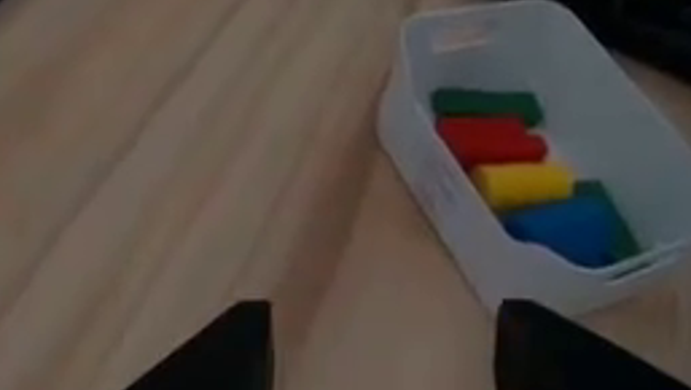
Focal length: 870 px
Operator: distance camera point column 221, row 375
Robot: 82 millimetres.
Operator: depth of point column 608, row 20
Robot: 714 millimetres.
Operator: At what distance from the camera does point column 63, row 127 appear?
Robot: 519 millimetres.
